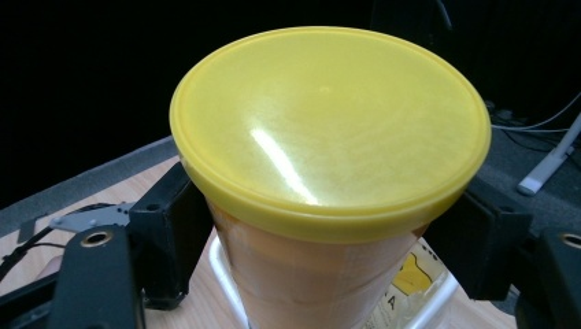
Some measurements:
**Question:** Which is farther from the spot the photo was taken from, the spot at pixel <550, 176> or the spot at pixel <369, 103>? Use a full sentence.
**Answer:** Comparing the spot at pixel <550, 176> with the spot at pixel <369, 103>, the object at greater depth is the spot at pixel <550, 176>.

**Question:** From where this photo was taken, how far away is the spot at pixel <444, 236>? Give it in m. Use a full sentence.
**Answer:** The range from the camera to the spot at pixel <444, 236> is 0.086 m.

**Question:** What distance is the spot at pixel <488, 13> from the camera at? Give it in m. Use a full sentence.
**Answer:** The spot at pixel <488, 13> has a depth from the camera of 1.551 m.

